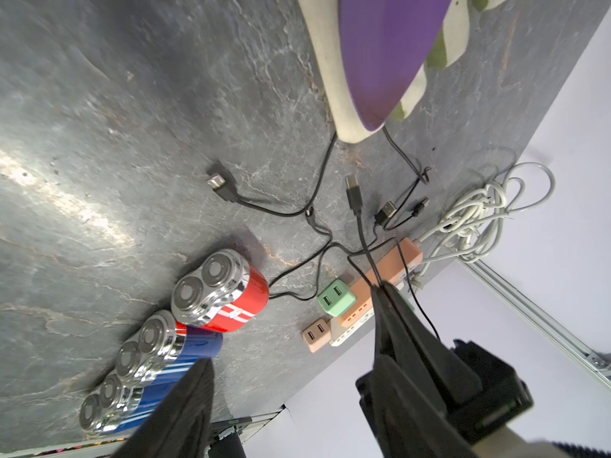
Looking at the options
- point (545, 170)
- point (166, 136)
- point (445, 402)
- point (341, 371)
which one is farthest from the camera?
point (341, 371)

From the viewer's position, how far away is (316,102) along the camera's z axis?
0.15 metres

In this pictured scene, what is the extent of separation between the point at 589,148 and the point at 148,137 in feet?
2.08

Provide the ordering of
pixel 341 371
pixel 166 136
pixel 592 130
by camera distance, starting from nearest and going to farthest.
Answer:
pixel 166 136, pixel 592 130, pixel 341 371

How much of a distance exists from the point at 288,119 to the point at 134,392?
0.20m

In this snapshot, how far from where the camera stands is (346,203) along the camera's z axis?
0.24 meters

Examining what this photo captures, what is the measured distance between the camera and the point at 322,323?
41.3cm

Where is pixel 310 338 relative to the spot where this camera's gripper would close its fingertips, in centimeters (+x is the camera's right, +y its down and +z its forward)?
(1.4, 10.9, 30.7)

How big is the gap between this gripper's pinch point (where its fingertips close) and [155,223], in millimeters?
103

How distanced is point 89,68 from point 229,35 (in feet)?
0.18

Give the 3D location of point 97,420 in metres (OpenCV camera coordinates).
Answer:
(-0.147, 0.127, 0.174)

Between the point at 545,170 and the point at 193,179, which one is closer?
the point at 193,179

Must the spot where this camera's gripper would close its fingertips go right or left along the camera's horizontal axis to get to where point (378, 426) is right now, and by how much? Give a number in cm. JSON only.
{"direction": "right", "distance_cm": 2.8}

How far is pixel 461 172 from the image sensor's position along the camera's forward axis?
0.37 meters

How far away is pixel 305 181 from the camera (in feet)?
0.63

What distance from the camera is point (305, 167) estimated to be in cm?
18.2

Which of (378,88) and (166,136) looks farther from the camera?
(378,88)

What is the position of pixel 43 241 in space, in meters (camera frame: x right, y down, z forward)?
(-0.121, 0.005, 0.110)

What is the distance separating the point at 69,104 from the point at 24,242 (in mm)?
65

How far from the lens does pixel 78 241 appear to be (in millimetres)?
120

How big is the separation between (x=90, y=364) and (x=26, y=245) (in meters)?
0.11

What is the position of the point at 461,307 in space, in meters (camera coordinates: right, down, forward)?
(0.468, 0.222, 0.814)

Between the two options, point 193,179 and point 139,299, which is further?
point 139,299

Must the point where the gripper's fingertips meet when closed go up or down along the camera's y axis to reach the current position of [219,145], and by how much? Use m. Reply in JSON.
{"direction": "up", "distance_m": 0.091}

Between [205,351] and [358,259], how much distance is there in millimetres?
222

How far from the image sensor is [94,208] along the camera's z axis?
4.54 inches

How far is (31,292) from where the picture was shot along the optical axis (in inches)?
4.77
